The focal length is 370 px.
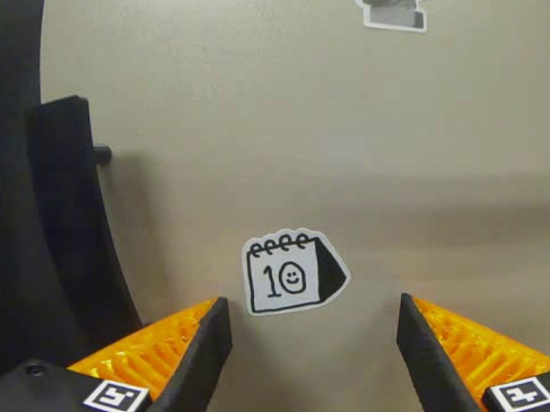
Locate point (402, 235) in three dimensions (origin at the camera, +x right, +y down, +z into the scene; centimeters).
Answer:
(5.4, 1.5, 14.8)

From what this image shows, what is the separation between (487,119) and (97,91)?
182 millimetres

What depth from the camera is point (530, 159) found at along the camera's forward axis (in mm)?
136

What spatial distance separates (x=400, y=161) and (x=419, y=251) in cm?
4.5

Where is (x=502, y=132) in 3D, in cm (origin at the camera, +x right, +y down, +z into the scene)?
(10.1, -3.4, 13.5)

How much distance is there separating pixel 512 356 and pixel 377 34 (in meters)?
0.15

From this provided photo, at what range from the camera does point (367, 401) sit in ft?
0.54

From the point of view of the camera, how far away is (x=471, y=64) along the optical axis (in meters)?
0.13

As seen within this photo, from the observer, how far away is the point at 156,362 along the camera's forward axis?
0.333 feet

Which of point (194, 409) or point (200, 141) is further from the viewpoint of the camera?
point (200, 141)

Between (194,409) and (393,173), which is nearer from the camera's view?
(194,409)

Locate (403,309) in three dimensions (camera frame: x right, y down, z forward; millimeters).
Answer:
(54, 53, 144)

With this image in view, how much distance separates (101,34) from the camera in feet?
0.48

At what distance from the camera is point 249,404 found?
0.568ft

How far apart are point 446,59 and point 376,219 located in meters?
0.09

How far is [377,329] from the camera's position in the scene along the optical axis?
0.514 ft

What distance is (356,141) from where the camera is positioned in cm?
14.3

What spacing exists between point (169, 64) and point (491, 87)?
14.7 cm

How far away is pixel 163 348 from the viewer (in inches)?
4.41

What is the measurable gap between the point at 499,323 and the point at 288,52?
0.595 ft
